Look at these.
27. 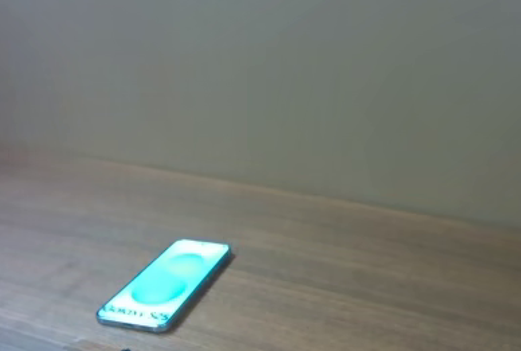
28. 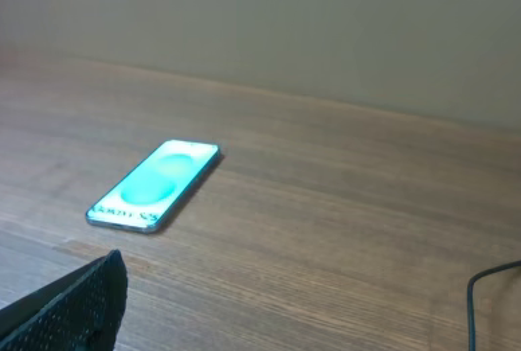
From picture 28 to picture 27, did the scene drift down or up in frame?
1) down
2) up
1)
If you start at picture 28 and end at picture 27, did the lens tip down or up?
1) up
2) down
1)
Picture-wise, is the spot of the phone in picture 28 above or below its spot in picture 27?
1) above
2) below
1)
